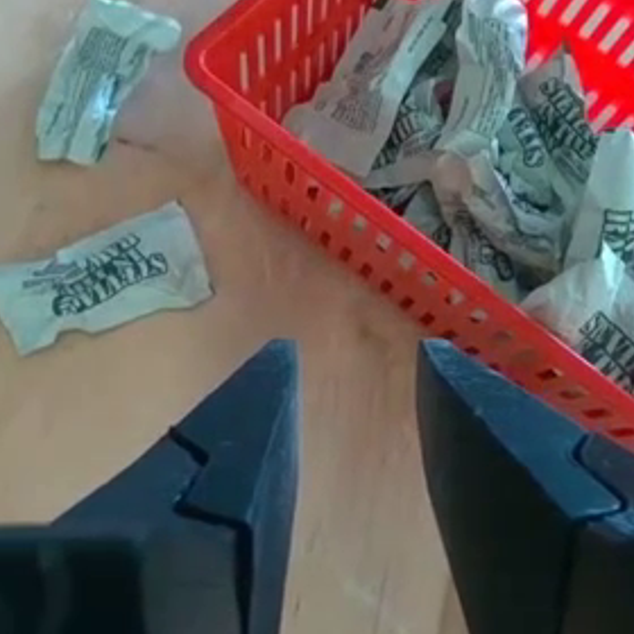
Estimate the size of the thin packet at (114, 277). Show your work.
Real size ≈ 5.3 cm
Endpoints: (1, 319), (197, 248)
Size in pixels = sqrt((197 - 1)^2 + (319 - 248)^2) = 208 px
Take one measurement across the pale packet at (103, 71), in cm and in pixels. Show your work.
Real size ≈ 5.3 cm
Endpoints: (52, 160), (141, 7)
Size in pixels = sqrt((141 - 52)^2 + (160 - 7)^2) = 177 px
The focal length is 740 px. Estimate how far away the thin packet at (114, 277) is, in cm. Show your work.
Distance = focal length * real size / size in pixels = 740 * 5.3 / 208 = 18.9 cm
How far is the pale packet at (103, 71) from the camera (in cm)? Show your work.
Distance = focal length * real size / size in pixels = 740 * 5.3 / 177 = 22.2 cm
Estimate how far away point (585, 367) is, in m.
0.151
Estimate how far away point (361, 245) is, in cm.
18.3
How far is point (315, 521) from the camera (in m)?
0.183
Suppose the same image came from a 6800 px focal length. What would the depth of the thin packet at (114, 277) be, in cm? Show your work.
Distance = focal length * real size / size in pixels = 6800 * 5.3 / 208 = 173.3 cm
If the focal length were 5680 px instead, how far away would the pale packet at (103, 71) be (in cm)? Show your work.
Distance = focal length * real size / size in pixels = 5680 * 5.3 / 177 = 170.1 cm
